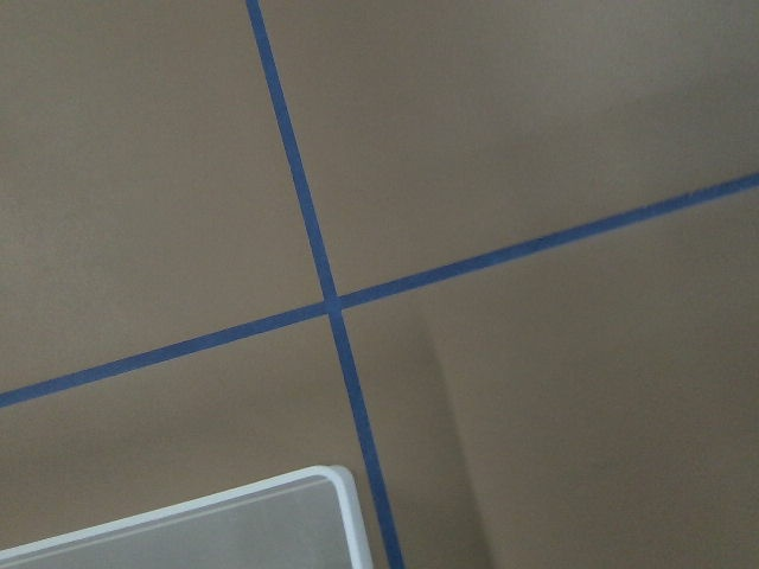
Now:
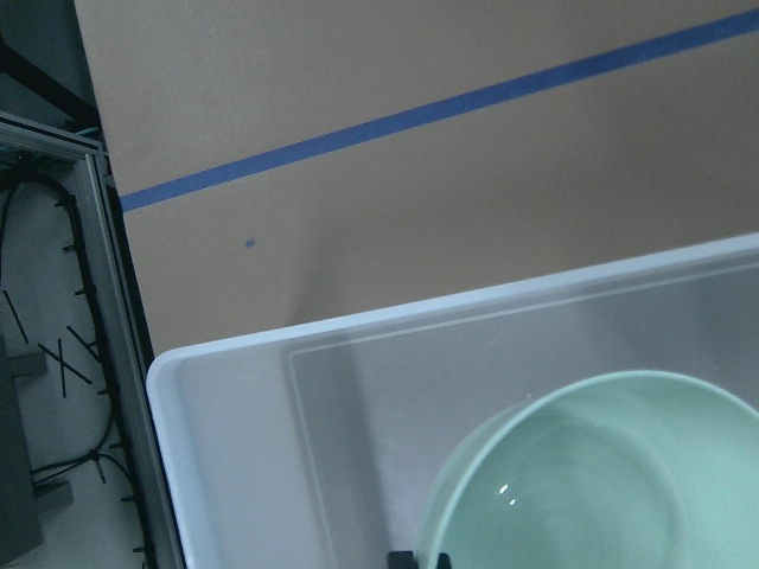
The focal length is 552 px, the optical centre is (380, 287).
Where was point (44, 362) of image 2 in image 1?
out of view
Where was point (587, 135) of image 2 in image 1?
[169, 401]
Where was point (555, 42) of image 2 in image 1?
[150, 335]
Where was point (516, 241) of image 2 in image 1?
[119, 480]
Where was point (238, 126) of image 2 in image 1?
out of view
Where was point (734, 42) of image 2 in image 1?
[261, 338]
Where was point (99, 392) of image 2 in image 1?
out of view
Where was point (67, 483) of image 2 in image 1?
out of view
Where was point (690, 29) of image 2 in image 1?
[234, 329]
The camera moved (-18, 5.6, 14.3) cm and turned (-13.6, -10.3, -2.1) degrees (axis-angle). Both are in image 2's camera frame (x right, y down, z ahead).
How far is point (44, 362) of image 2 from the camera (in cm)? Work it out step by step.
Match in image 1: out of view, so can't triangulate
Estimated depth ≈ 124.0 cm
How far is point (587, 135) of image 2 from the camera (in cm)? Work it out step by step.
Match in image 1: (169, 401)
Lens distortion: small
With the camera's turn undone = (169, 401) rotated by (13.6, 10.3, 2.1) degrees = (278, 260)
Parallax in x = 278 - 587 = -309 px
Pixels from centre = 278 - 380 = -102 px
Depth = (focal length · move right - pixels from centre · move ahead) / parallax = (552 · (-18) - (-102) · 14.3) / (-309) = (-9936 - (-1458.6)) / (-309) = -8477.4 / (-309) = 27.4 cm
